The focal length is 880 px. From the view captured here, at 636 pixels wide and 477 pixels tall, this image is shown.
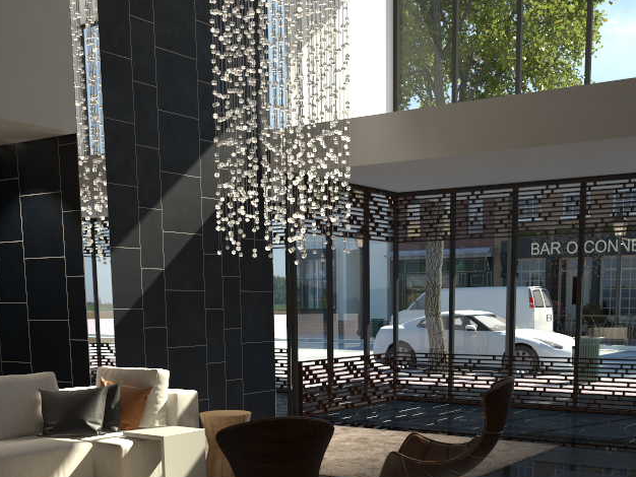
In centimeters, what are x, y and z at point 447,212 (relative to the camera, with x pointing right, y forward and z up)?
(169, 1179, 32)

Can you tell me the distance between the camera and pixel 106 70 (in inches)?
330

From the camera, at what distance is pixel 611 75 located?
10665mm

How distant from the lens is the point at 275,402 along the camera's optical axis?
32.8 feet

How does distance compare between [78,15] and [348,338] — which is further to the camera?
[348,338]

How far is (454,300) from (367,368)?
1473mm

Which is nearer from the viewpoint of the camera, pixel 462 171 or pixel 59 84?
pixel 59 84

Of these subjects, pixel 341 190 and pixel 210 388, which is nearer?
pixel 210 388

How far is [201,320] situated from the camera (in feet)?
29.9

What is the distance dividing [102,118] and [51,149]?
53 cm

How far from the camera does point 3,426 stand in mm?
6019

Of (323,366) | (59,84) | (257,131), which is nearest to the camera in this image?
(59,84)

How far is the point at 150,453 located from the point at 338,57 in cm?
660

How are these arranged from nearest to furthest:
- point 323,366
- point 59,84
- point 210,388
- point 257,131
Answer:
point 59,84 < point 210,388 < point 257,131 < point 323,366

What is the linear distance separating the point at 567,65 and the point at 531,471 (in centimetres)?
583

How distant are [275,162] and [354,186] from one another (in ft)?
10.5

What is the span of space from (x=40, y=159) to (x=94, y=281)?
120 centimetres

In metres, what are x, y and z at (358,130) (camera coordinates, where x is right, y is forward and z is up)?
(0.44, 9.88, 1.11)

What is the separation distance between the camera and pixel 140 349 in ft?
27.6

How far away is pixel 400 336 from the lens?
39.7 feet

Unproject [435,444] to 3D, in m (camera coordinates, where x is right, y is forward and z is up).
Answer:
(0.73, 5.31, -1.25)

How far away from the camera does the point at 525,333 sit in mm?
11015

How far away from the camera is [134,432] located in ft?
19.7
